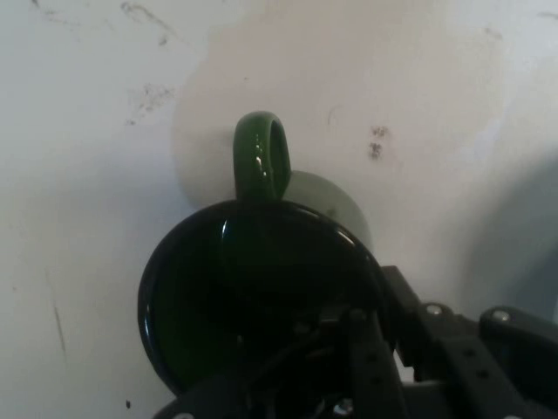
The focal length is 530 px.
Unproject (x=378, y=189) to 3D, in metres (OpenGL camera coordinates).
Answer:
(0.045, 0.009, -0.237)

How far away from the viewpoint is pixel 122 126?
0.25m

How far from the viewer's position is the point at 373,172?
236 mm

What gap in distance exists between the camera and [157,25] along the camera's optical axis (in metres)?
0.24

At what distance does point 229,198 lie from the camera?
9.82 inches

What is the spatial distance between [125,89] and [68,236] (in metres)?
0.08

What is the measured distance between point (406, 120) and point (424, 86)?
1.5 cm

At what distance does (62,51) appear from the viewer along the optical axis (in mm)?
250

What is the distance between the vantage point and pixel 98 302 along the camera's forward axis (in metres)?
0.27

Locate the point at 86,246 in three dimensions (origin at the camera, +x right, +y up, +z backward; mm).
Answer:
(-96, -19, -264)

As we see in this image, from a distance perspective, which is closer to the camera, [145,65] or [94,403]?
[145,65]

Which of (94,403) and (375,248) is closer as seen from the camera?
(375,248)

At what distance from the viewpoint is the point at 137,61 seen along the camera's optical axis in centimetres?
24.6

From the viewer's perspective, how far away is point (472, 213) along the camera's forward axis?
232 mm

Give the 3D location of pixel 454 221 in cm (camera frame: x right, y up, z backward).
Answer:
(7.7, -0.6, -23.4)

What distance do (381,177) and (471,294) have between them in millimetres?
66

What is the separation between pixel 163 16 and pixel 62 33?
5.0 centimetres

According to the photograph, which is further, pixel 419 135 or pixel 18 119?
pixel 18 119

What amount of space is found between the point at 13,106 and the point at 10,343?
0.404 ft

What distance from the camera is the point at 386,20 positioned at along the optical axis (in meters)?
0.23

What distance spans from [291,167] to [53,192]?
119 mm
